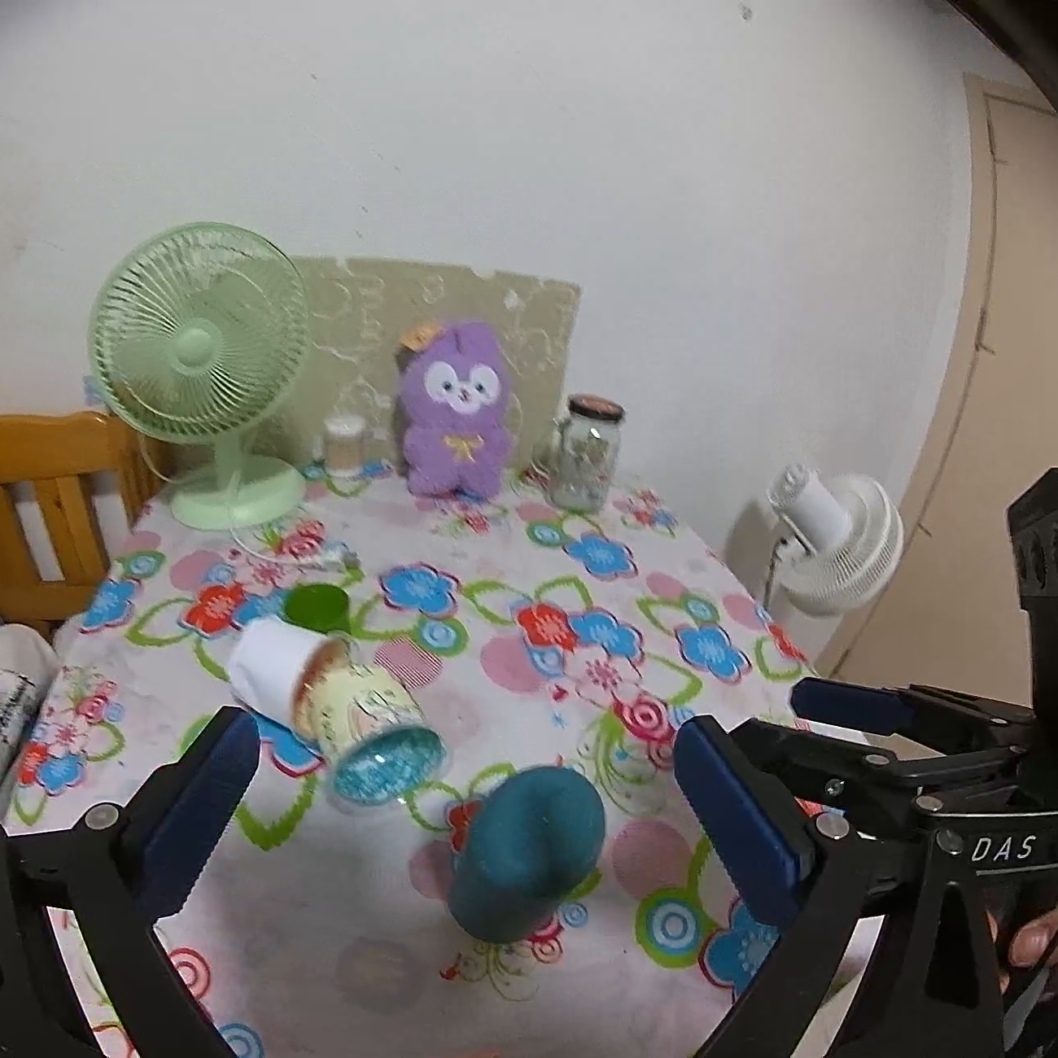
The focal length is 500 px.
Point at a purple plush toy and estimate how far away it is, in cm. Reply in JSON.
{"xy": [456, 387], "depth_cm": 57.7}
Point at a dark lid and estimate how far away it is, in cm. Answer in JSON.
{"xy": [587, 405], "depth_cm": 56.8}
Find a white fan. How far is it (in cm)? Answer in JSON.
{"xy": [840, 553], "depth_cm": 69.3}
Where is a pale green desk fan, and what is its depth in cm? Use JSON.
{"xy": [198, 336], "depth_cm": 35.3}
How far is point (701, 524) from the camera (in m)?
0.894
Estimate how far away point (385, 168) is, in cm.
46.3
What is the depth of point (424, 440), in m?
0.595
